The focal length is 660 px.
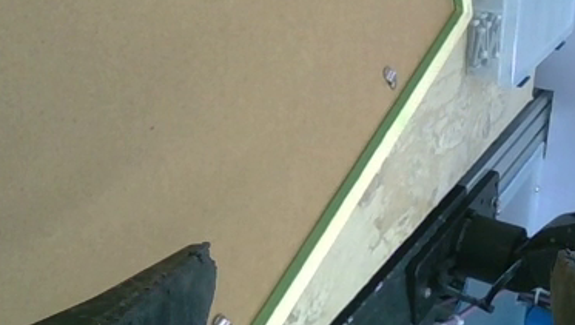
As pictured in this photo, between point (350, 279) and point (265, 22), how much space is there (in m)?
0.221

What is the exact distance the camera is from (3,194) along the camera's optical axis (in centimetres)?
24.4

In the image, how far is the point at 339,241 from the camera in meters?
0.452

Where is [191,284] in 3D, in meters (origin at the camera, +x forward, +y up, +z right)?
(0.135, -0.024, -0.018)

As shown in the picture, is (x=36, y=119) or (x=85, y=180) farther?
(x=85, y=180)

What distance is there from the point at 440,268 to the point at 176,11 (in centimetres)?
40.0

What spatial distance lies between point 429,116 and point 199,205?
10.31 inches

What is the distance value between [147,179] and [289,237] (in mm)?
116

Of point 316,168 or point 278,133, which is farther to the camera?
point 316,168

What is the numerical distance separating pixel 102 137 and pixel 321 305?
0.759ft

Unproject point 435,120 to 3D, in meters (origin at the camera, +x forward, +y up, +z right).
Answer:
(0.536, 0.034, 0.123)

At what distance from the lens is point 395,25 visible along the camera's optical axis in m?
0.432

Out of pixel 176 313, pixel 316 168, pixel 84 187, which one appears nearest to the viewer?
pixel 176 313

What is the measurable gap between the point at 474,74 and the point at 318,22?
263mm

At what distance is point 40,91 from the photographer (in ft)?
0.806

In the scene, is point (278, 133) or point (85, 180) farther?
point (278, 133)

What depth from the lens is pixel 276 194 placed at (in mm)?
371

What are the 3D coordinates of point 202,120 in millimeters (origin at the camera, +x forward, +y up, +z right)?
(311, 19, -36)

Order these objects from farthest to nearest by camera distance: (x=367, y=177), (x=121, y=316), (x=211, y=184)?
1. (x=367, y=177)
2. (x=211, y=184)
3. (x=121, y=316)

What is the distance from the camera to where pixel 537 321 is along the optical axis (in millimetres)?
1007

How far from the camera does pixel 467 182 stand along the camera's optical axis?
652mm

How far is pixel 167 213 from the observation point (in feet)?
1.009

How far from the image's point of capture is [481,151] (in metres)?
0.659
